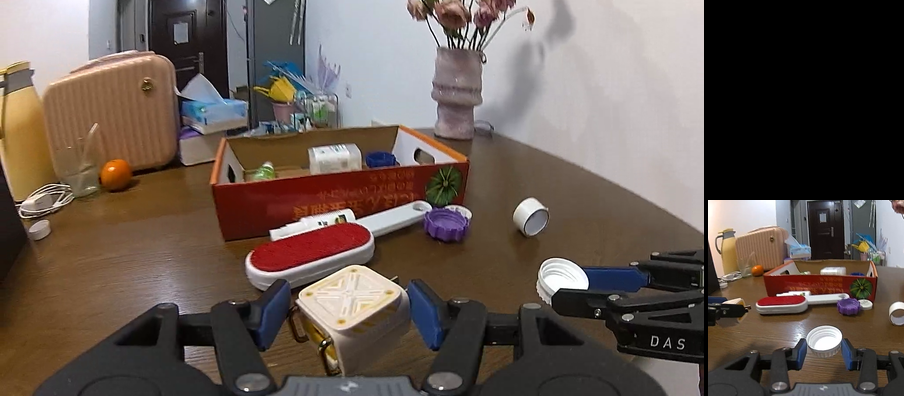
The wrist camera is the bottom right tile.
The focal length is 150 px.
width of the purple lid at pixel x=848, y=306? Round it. About 5 centimeters.
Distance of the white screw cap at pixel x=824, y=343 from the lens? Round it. About 14 centimeters.
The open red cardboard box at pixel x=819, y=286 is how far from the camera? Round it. About 39 centimeters.
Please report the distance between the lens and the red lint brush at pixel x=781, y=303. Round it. About 34 centimeters.
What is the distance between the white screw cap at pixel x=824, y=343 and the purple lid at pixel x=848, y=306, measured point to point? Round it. About 19 centimeters.
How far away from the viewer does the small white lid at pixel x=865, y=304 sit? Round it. About 35 centimeters.
